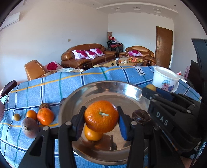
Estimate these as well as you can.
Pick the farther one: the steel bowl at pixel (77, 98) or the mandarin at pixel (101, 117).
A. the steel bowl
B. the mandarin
A. the steel bowl

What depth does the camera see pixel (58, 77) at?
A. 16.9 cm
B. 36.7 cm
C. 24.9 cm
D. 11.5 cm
C. 24.9 cm

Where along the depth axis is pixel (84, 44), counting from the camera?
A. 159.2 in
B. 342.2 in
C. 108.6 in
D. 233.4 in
C. 108.6 in

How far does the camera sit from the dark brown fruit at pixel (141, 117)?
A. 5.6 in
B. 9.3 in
A. 5.6 in

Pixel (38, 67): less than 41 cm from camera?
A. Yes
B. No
B. No

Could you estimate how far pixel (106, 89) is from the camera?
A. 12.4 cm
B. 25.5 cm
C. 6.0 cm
B. 25.5 cm

